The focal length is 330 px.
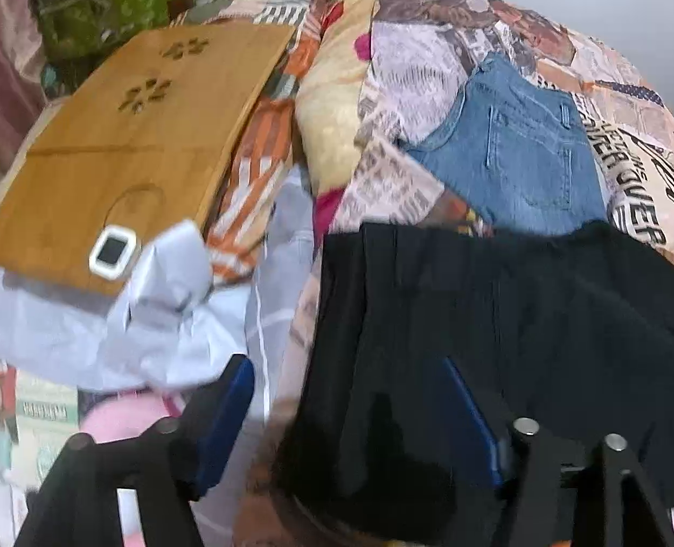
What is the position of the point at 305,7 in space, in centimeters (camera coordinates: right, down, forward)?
(-7.7, -60.0, 56.9)

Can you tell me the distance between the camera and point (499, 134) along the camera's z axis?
12.74 inches

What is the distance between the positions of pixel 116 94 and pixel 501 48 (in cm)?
59.5

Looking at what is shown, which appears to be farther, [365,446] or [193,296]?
[193,296]

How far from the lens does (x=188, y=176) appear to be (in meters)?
0.282

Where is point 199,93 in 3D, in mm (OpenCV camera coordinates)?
(-171, -221, 340)

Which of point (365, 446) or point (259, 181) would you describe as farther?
point (259, 181)

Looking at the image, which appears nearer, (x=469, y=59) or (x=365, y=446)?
(x=365, y=446)

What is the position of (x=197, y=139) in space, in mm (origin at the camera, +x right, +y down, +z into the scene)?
(-146, -140, 304)

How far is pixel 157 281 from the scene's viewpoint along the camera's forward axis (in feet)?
0.695

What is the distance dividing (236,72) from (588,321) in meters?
0.470

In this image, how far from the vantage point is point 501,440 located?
66 millimetres

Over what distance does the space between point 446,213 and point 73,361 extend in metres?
0.407

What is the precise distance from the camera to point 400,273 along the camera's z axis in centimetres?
19.7

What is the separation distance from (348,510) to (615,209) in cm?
38.4

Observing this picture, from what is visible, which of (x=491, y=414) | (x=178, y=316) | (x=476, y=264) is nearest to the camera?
(x=491, y=414)

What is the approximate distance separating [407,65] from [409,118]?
0.270 feet

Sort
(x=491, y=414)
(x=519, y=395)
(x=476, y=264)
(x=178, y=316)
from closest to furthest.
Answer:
(x=491, y=414) < (x=519, y=395) < (x=476, y=264) < (x=178, y=316)

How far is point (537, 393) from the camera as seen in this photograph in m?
0.175

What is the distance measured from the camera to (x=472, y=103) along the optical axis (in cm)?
33.5

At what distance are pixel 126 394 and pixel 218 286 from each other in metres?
0.143

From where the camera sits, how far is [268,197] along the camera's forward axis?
0.328 metres

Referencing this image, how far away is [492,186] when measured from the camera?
288mm
